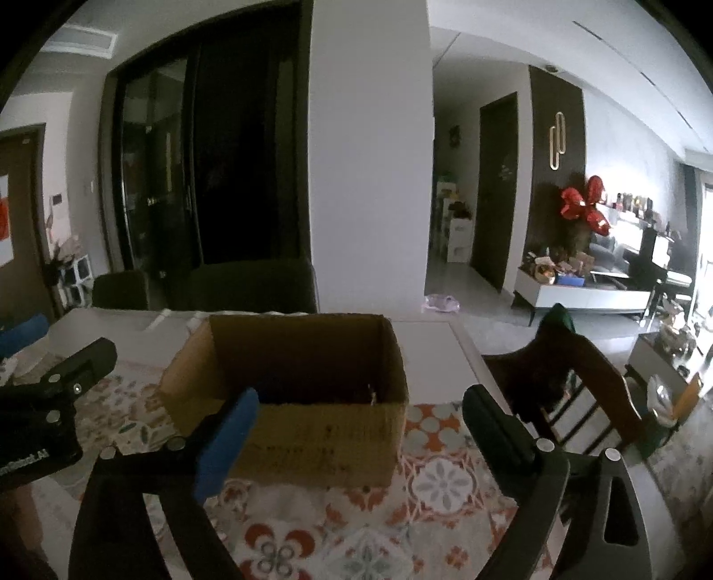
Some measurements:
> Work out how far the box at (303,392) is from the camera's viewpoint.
around 37.3 cm
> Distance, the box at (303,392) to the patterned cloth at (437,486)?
around 22.1 cm
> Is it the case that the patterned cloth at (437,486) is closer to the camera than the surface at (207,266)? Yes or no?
yes
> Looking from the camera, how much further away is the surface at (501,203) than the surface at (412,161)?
around 130.6 cm
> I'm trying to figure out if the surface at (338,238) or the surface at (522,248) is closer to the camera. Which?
the surface at (338,238)
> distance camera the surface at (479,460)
around 28.9 cm
